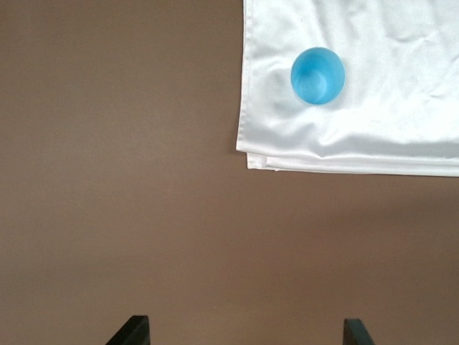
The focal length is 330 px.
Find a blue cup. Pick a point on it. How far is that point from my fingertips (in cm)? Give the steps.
Where the fingertips would meet: pixel (247, 333), depth: about 16.4 cm
Blue cup: pixel (317, 70), depth: about 48.3 cm
Ahead = object depth - fingertip depth = 48.3 - 16.4 = 31.9 cm
Right of the fingertips: about 8.3 cm
Down from the fingertips: about -26.5 cm
Straight-line distance = sqrt(ahead^2 + right^2 + down^2) = sqrt(31.9^2 + 8.3^2 + (-26.5)^2) = 42.3 cm
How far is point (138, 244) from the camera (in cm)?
57.9
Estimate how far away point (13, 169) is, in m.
0.554
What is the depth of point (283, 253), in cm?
58.0
